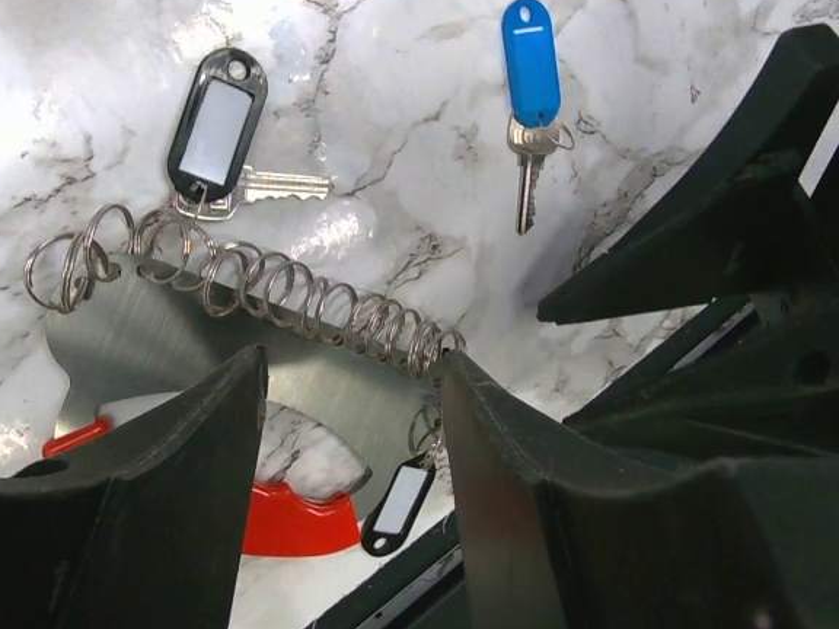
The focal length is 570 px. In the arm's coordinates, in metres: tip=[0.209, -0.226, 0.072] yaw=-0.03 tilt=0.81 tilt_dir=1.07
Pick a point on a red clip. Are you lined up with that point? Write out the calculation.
Red clip: pixel (289, 516)
Going straight down, the gripper lands at: (287, 317)
Offset right in the image ~ -0.003 m
Offset up in the image ~ -0.074 m
Image right, in the arm's axes = (cos(yaw), sin(yaw)) = (cos(-0.03), sin(-0.03)) = (1.000, -0.030)
Image up, in the arm's axes = (-sin(yaw), cos(yaw)) = (0.030, 1.000)
Move = offset right * image right + offset up * image up = -0.003 * (1.000, -0.030) + (-0.074) * (0.030, 1.000) = (-0.005, -0.074) m
Target = tip + move = (0.209, -0.226) + (-0.005, -0.074) = (0.204, -0.300) m
Length of the move = sqrt((-0.005)**2 + (-0.074)**2) = 0.074 m
Lined up (within 0.02 m)? 0.074 >= 0.02, so no
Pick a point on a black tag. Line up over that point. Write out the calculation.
Black tag: pixel (216, 130)
Going straight down, the gripper lands at: (287, 317)
Offset right in the image ~ -0.022 m
Offset up in the image ~ 0.062 m
Image right, in the arm's axes = (cos(yaw), sin(yaw)) = (cos(-0.03), sin(-0.03)) = (1.000, -0.030)
Image up, in the arm's axes = (-sin(yaw), cos(yaw)) = (0.030, 1.000)
Move = offset right * image right + offset up * image up = -0.022 * (1.000, -0.030) + 0.062 * (0.030, 1.000) = (-0.020, 0.063) m
Target = tip + move = (0.209, -0.226) + (-0.020, 0.063) = (0.189, -0.163) m
Length of the move = sqrt((-0.020)**2 + 0.063**2) = 0.066 m
Already lined up (within 0.02 m)? 0.066 >= 0.02, so no
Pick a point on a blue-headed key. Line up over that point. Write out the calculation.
Blue-headed key: pixel (530, 64)
Going straight down, the gripper lands at: (287, 317)
Offset right in the image ~ 0.097 m
Offset up in the image ~ 0.092 m
Image right, in the arm's axes = (cos(yaw), sin(yaw)) = (cos(-0.03), sin(-0.03)) = (1.000, -0.030)
Image up, in the arm's axes = (-sin(yaw), cos(yaw)) = (0.030, 1.000)
Move = offset right * image right + offset up * image up = 0.097 * (1.000, -0.030) + 0.092 * (0.030, 1.000) = (0.100, 0.089) m
Target = tip + move = (0.209, -0.226) + (0.100, 0.089) = (0.309, -0.137) m
Length of the move = sqrt(0.100**2 + 0.089**2) = 0.134 m
Already lined up (within 0.02 m)? 0.134 >= 0.02, so no
